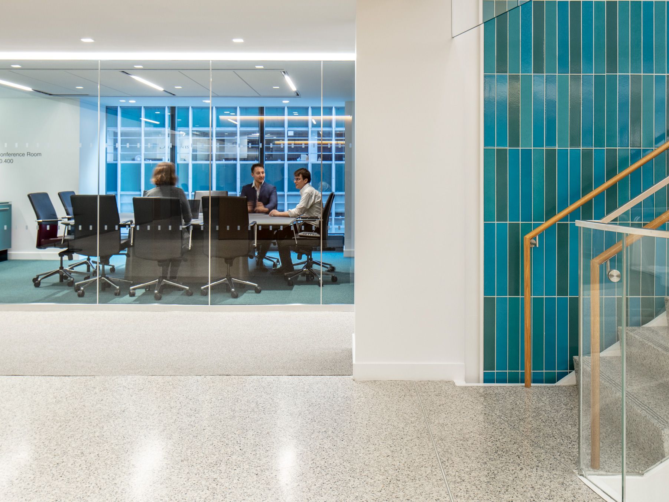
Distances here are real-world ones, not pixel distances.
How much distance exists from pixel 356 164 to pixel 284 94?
268 centimetres

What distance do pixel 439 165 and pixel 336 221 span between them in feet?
8.17

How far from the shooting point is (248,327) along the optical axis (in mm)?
5572

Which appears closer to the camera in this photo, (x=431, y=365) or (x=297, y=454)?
(x=297, y=454)

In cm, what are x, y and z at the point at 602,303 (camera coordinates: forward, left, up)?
(245, -105, -21)

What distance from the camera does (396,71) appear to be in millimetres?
3838

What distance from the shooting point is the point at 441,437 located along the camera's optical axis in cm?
302

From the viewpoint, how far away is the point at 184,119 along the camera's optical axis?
20.3 feet

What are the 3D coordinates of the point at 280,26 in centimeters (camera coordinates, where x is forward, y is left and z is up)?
(497, 44, 181)

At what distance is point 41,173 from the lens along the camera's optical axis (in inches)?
243

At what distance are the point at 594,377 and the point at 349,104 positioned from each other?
13.9ft

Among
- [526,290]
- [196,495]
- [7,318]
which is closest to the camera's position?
[196,495]

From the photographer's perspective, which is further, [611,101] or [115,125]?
[115,125]

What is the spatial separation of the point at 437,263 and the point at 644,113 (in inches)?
59.5

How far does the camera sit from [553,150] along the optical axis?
382 cm

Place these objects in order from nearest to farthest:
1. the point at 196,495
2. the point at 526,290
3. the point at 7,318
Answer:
the point at 196,495 → the point at 526,290 → the point at 7,318

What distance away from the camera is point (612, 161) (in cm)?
382

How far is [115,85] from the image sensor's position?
6.13 meters

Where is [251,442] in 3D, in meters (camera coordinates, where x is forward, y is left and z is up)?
(2.92, 0.40, -0.91)

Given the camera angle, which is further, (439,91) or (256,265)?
(256,265)

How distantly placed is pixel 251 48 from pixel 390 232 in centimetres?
282

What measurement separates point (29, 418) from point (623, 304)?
2.88 meters

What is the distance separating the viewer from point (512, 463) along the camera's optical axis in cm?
274
